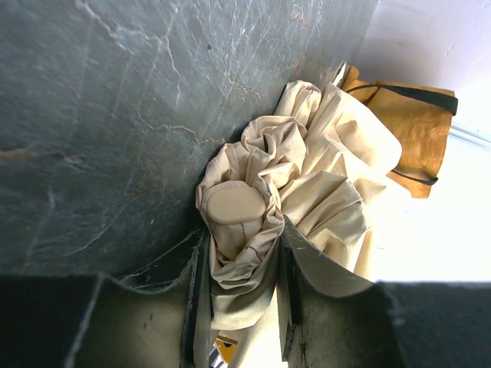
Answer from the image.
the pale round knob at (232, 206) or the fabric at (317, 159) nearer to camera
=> pale round knob
